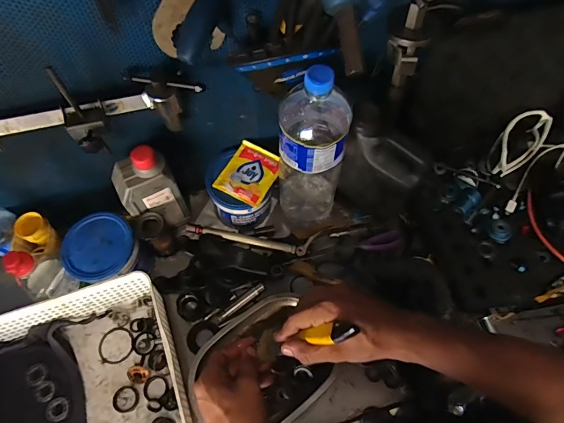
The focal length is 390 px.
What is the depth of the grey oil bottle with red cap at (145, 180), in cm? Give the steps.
Edge pixels: (138, 145), (177, 226)
Actual size ≈ 13.6 cm
Size in the image = √((177 − 138)² + (226 − 145)²) = 90 px
Distance = focal length × actual size / size in the image = 390 × 13.6 / 90 = 58.9 cm
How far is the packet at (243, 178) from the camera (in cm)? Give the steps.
Edge pixels: (267, 150), (234, 198)
Actual size ≈ 9.1 cm
Size in the image = √((267 − 234)² + (198 − 150)²) = 58 px
Distance = focal length × actual size / size in the image = 390 × 9.1 / 58 = 61.2 cm
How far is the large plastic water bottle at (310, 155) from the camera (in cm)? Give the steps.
Edge pixels: (315, 64), (319, 221)
Actual size ≈ 22.3 cm
Size in the image = √((319 − 315)² + (221 − 64)²) = 157 px
Distance = focal length × actual size / size in the image = 390 × 22.3 / 157 = 55.4 cm
